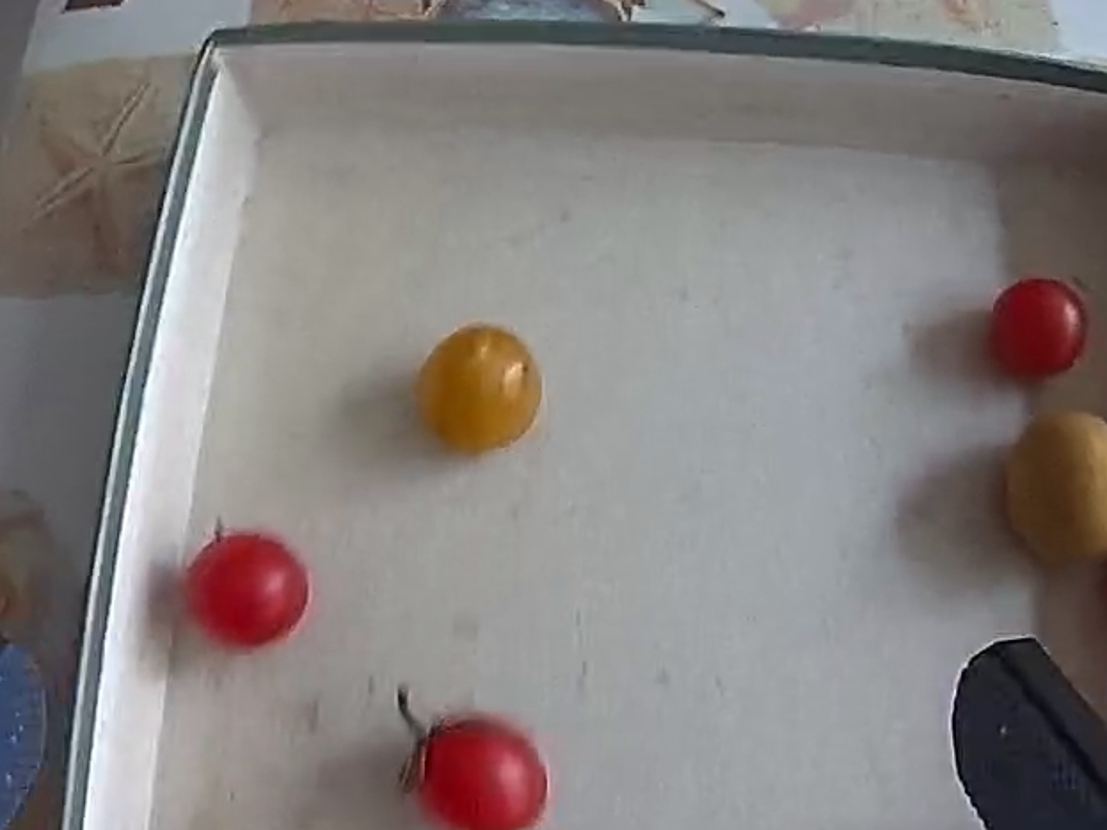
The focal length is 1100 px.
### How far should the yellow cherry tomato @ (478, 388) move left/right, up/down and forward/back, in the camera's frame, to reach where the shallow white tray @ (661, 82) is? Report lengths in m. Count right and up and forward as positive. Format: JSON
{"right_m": 0.04, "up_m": 0.06, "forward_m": 0.02}

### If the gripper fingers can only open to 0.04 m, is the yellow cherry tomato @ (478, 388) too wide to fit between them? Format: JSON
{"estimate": false}

